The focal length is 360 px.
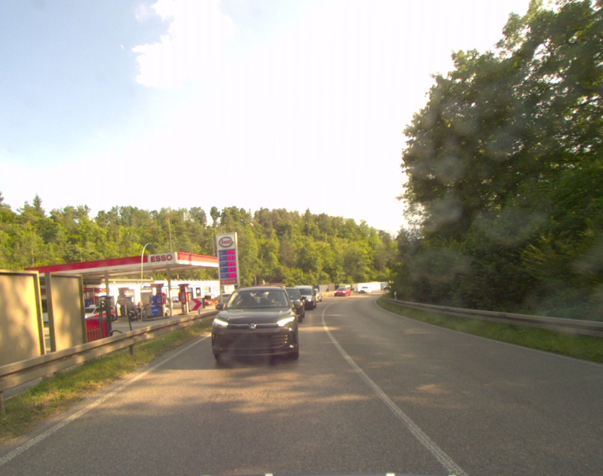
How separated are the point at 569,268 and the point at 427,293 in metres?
9.76

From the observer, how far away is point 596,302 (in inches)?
375

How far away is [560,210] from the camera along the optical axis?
18045 millimetres

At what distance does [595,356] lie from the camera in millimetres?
7407

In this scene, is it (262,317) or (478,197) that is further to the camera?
(478,197)

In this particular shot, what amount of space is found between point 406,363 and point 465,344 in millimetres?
3547

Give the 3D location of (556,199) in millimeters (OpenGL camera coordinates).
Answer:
(11759, 1598, -18444)

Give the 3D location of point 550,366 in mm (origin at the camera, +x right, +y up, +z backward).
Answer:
(4983, -2622, -7410)

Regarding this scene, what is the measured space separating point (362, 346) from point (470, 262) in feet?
28.7

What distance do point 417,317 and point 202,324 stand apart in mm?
10482

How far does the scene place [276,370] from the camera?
7.04 metres

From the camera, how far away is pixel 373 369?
7088mm

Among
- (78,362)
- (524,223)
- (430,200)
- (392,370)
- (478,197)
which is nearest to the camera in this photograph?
(78,362)

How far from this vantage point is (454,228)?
27720 mm

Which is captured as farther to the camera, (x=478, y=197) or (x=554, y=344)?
(x=478, y=197)

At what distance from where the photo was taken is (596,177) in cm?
1737

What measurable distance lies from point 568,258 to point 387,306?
15.2 m

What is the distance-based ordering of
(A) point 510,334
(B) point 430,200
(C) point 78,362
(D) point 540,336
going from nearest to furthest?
(C) point 78,362 → (D) point 540,336 → (A) point 510,334 → (B) point 430,200

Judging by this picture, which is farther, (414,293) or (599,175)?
(414,293)

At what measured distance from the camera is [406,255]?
33.0m

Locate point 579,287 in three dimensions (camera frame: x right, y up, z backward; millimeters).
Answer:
(8671, -1653, -12069)

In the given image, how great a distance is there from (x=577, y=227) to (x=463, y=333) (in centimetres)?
807

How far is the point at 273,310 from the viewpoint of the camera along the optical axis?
9051mm
